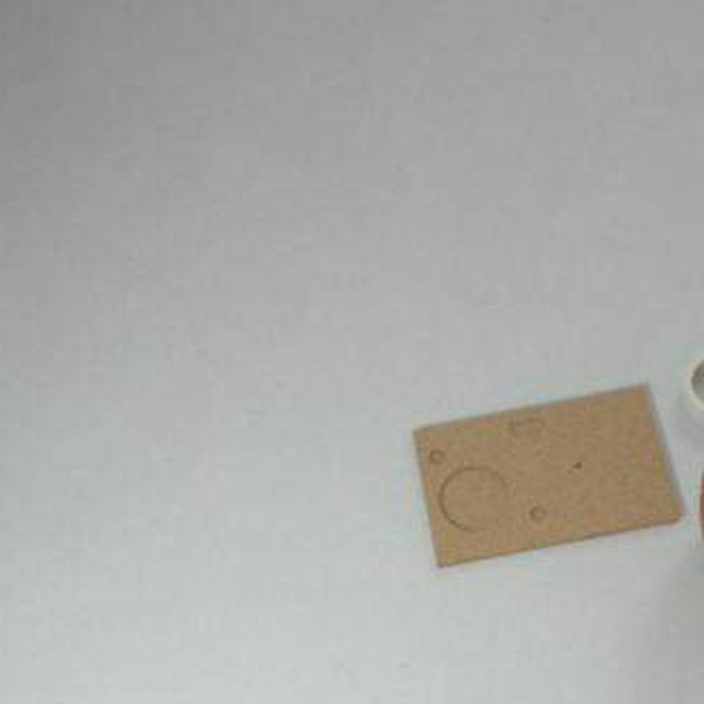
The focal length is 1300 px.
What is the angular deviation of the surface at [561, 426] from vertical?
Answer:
90 deg
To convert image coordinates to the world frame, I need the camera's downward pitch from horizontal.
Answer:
59 deg
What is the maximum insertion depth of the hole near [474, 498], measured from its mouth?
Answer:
0.5 centimetres
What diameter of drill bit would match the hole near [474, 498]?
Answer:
5.1 centimetres
